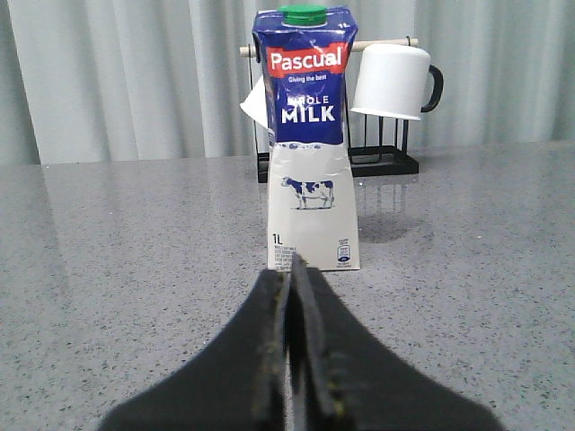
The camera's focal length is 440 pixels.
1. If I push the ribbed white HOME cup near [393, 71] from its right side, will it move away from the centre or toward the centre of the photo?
toward the centre
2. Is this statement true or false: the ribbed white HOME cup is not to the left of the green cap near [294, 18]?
true
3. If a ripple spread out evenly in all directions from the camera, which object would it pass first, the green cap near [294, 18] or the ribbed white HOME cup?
the green cap
